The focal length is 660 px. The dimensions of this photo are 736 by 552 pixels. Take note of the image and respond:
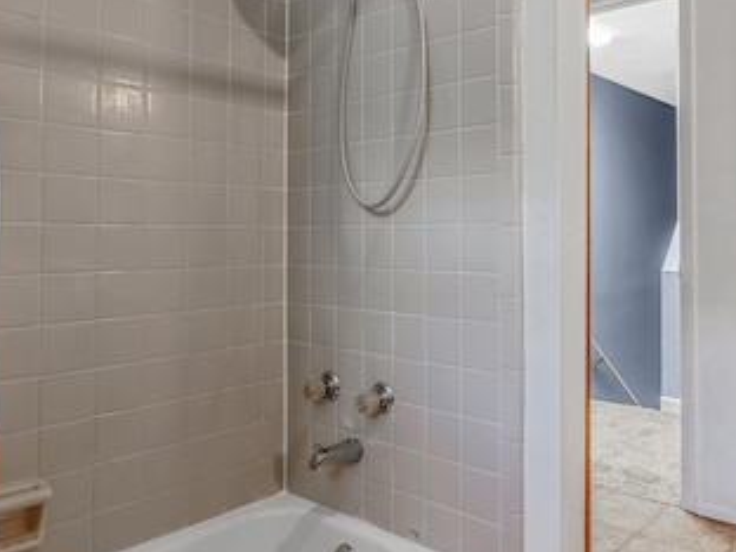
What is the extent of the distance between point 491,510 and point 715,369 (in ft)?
4.43

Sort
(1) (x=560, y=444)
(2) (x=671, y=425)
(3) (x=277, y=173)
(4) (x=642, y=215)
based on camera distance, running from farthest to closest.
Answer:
(4) (x=642, y=215) → (2) (x=671, y=425) → (3) (x=277, y=173) → (1) (x=560, y=444)

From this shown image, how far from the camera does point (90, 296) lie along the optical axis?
165 centimetres

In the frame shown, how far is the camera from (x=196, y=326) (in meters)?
1.82

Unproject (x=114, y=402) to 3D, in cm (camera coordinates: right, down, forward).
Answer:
(-58, 30, 171)

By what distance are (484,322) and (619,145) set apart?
3553 millimetres

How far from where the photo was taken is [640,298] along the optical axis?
4.59 m

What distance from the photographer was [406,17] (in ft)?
5.25

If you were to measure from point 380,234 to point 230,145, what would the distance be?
50 centimetres

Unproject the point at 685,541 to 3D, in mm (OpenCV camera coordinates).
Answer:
(1121, 933, 2222)

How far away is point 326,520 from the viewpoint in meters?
1.80

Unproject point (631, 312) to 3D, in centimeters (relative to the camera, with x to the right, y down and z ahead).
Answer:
(189, 26, 451)

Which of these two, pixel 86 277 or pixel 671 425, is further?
pixel 671 425

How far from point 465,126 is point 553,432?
2.30ft

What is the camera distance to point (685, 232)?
95.0 inches

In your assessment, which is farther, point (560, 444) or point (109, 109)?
point (109, 109)

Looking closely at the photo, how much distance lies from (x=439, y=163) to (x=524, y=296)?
1.23 feet

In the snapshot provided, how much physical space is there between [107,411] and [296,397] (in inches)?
19.3

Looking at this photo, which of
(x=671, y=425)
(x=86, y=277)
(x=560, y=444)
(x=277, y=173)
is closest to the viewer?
(x=560, y=444)

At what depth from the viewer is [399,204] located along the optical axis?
1.64 m

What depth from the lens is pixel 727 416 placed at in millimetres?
2314

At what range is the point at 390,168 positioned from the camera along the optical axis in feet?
5.42

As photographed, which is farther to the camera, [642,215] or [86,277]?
[642,215]
